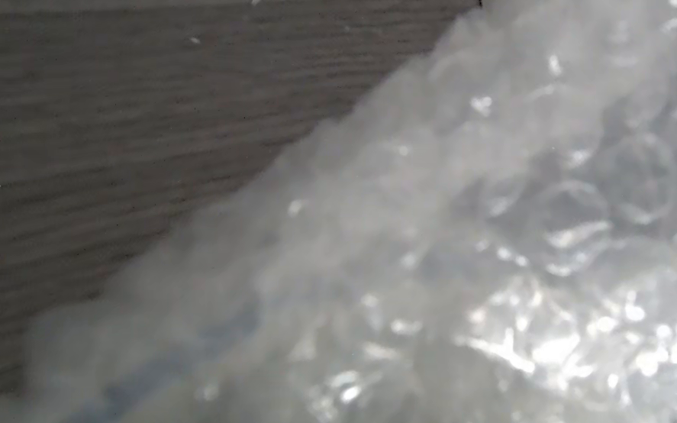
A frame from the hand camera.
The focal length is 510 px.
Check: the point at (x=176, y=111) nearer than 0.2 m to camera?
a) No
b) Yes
b
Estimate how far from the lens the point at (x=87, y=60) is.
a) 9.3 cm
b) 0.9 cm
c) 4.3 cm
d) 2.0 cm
a
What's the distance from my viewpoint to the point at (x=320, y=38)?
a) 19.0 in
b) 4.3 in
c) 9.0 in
b
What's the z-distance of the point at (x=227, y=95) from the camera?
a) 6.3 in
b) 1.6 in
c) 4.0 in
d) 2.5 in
c
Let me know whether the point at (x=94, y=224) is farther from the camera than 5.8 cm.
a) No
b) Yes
b
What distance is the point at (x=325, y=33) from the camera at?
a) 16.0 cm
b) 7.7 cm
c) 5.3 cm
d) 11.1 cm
d
